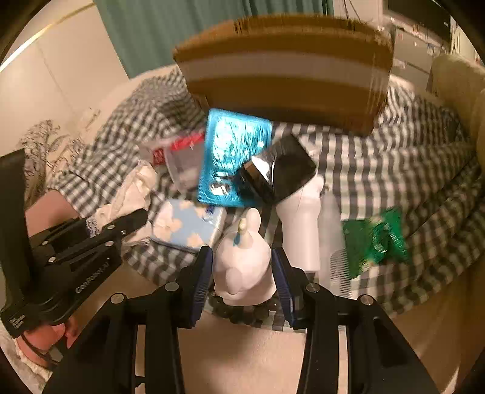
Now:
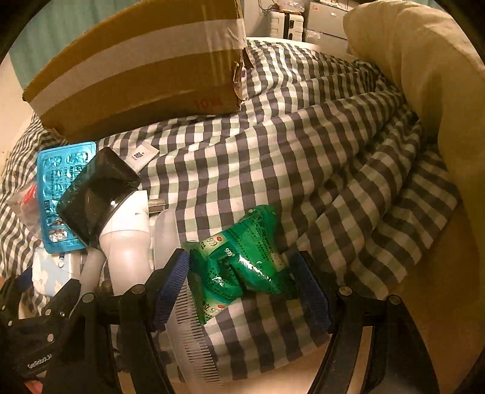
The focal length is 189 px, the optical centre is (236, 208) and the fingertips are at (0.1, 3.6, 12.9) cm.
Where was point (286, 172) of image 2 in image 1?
[406, 190]
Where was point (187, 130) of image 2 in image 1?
[336, 140]
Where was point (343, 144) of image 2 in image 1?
[436, 179]
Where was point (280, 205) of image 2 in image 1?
[401, 210]
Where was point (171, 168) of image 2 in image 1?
[331, 166]
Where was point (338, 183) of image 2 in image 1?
[430, 205]
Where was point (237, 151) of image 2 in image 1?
[376, 167]
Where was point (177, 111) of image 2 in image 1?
[329, 121]
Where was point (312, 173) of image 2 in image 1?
[420, 194]
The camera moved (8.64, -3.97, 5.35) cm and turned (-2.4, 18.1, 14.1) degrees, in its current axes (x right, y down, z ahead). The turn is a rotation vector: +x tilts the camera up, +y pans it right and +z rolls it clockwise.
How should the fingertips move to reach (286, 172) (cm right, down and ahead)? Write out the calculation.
Match in image 1: (406, 190)
Lens distortion: too large to triangulate
Depth by eye ≈ 14.6 cm
Right of the camera ≈ 4.1 cm
Down from the camera ≈ -2.9 cm
From the fingertips = (right, down, depth) - fingertips = (4.1, -2.9, 14.6) - (0.1, 3.6, 12.9) = (4.0, -6.5, 1.7) cm
Between the fingers? no
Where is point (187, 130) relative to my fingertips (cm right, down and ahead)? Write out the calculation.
Match in image 1: (336, 140)
Lens distortion: too large to triangulate
Depth by eye ≈ 18.0 cm
Right of the camera ≈ -5.1 cm
Down from the camera ≈ -8.2 cm
From the fingertips = (right, down, depth) - fingertips = (-5.1, -8.2, 18.0) - (0.1, 3.6, 12.9) = (-5.2, -11.8, 5.1) cm
Between the fingers? no
